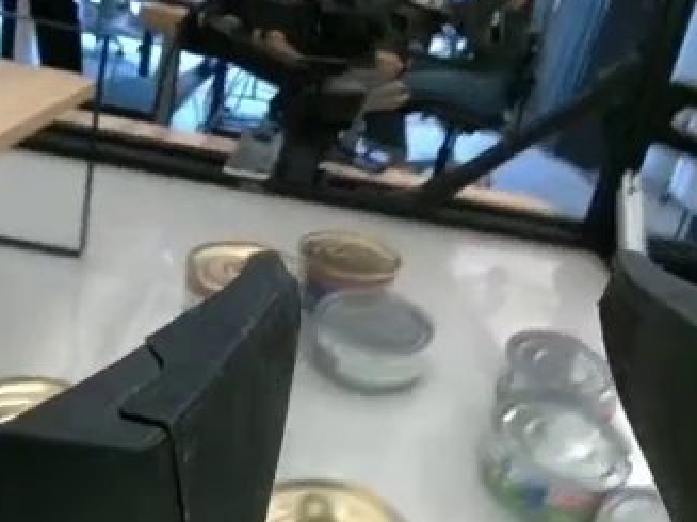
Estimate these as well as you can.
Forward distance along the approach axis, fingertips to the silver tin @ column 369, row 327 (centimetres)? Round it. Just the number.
33
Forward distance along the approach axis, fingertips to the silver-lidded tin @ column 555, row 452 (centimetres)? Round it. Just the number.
22
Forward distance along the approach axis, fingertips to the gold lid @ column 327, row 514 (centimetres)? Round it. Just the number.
14
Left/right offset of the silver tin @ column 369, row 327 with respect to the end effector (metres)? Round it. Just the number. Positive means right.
-0.02
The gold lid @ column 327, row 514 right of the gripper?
No.
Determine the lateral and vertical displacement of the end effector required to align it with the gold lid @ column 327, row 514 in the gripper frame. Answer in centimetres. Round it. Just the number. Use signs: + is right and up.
[-4, -19]
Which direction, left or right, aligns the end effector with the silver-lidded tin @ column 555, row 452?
right
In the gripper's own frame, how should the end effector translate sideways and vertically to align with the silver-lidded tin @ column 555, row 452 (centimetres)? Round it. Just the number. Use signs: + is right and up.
[9, -23]
